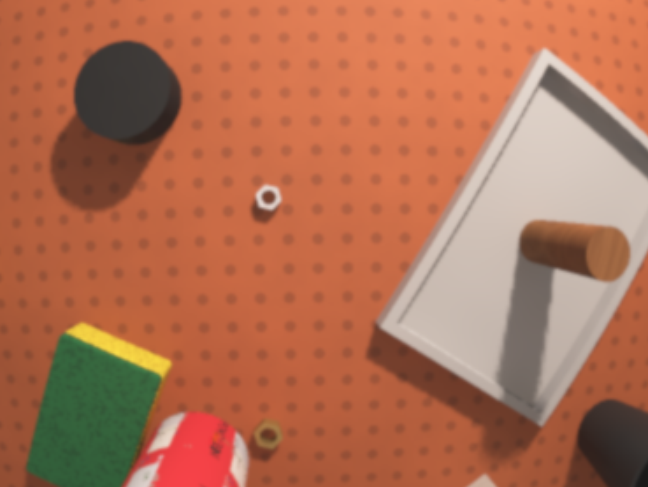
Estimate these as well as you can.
Estimate the true distance between the sponge at pixel [95, 414] and the spot at [266, 461]. 4.4 inches
Which one is closer to the lens, the nut at pixel [267, 440] or the cylinder at pixel [576, 248], in this image? The cylinder sits closer.
The spot at [597, 479] or the sponge at pixel [95, 414]: which one is farther away from the camera? The spot at [597, 479] is farther.
camera to the spot at [501, 484] distance pls The spot at [501, 484] sits about 13.0 inches away.
What is the Euclidean distance between the spot at [568, 356] and the nut at pixel [267, 440]? It comes to 8.0 inches.
